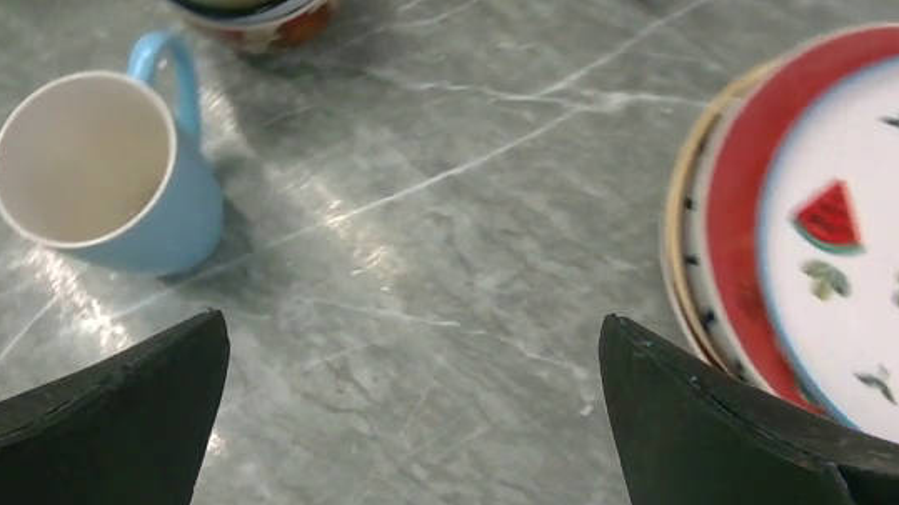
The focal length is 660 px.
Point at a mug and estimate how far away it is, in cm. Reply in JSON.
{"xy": [104, 179], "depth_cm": 34.3}
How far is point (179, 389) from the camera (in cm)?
12.3
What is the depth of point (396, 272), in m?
0.38
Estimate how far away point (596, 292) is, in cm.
37.1
